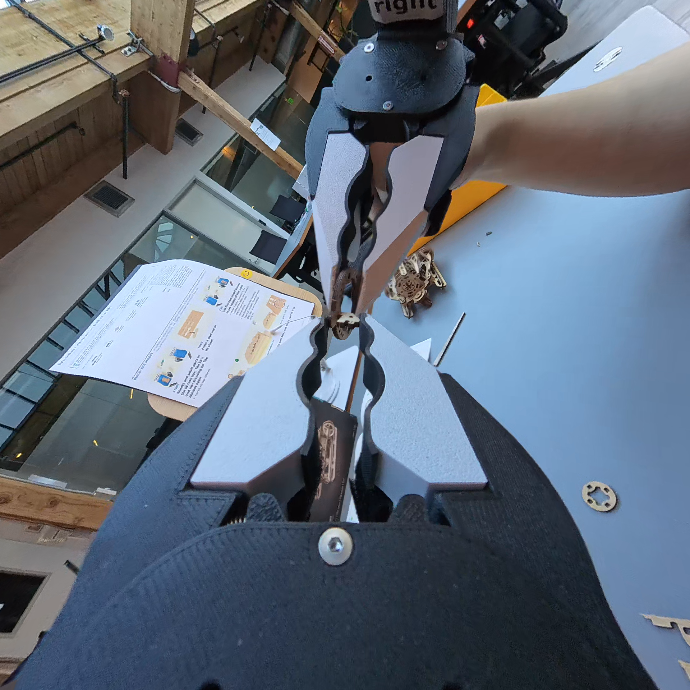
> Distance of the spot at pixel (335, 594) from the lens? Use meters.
I'd estimate 0.045 m.
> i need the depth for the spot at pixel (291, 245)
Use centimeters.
I'd estimate 276.9 cm.
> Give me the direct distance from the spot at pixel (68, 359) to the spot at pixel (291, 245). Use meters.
Close to 2.430 m.
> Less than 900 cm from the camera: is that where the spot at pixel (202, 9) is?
Yes
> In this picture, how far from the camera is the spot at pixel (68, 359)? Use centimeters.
Looks like 54.3 cm.
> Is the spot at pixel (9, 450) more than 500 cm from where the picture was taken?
No
